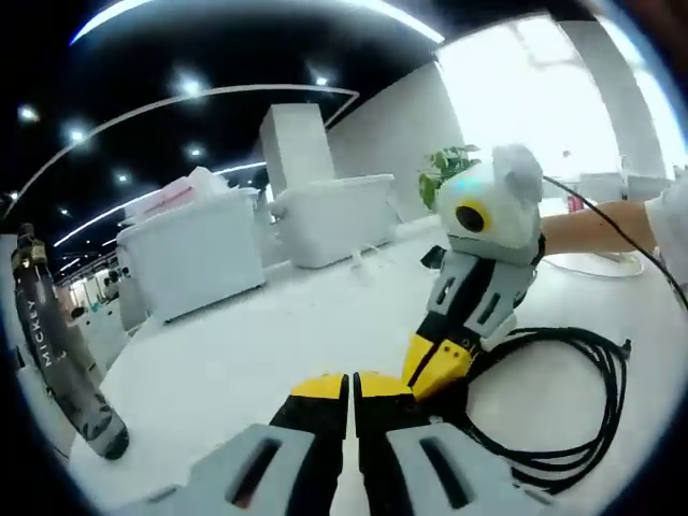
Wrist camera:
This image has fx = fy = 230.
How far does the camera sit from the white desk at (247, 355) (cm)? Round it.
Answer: roughly 27 centimetres
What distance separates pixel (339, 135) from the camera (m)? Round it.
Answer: roughly 3.87 metres
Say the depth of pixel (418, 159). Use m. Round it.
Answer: roughly 2.69 metres
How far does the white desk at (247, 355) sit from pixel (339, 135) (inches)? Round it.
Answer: roughly 174 inches
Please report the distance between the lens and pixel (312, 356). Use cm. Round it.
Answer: roughly 24 centimetres
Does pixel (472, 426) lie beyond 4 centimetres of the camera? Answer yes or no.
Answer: yes
